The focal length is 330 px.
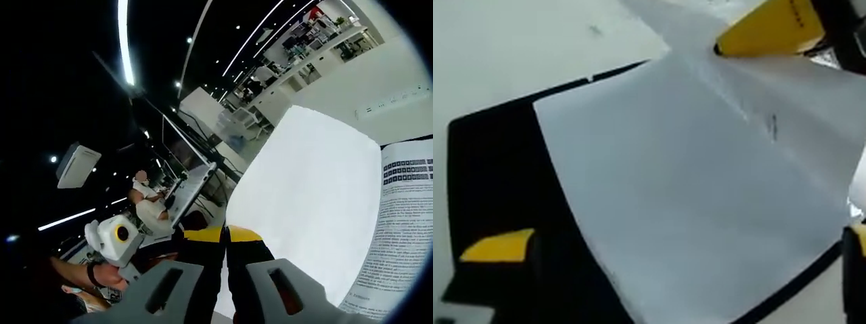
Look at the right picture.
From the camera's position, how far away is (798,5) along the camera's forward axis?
0.118m

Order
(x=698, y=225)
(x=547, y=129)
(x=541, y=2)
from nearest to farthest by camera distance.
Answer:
(x=698, y=225) → (x=547, y=129) → (x=541, y=2)

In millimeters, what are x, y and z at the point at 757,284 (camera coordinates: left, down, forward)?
(-70, 87, 205)

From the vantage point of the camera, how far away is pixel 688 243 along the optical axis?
9.12 inches

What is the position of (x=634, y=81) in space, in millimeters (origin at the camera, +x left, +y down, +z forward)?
(19, -93, 372)

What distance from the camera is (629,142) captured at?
0.307 meters

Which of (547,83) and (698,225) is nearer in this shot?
(698,225)

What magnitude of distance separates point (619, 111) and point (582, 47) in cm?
17.0

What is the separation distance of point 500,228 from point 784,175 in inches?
9.42

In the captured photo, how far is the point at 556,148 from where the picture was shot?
30.8cm

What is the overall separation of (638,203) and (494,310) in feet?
0.641

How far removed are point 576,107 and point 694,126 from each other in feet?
0.428

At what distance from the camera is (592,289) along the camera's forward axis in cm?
21.3

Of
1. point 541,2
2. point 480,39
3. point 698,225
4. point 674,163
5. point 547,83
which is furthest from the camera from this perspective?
point 541,2

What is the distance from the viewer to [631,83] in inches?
14.62

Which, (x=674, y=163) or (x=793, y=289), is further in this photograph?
(x=674, y=163)

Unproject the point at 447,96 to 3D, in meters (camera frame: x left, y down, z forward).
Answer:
(0.276, -0.070, 0.378)

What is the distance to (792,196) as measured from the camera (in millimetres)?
247

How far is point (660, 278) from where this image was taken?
0.216 meters

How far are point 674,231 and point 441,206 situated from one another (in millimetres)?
211

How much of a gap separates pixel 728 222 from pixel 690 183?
48 mm

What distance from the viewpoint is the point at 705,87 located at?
1.152 feet

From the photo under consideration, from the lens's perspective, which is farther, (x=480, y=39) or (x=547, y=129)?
(x=480, y=39)
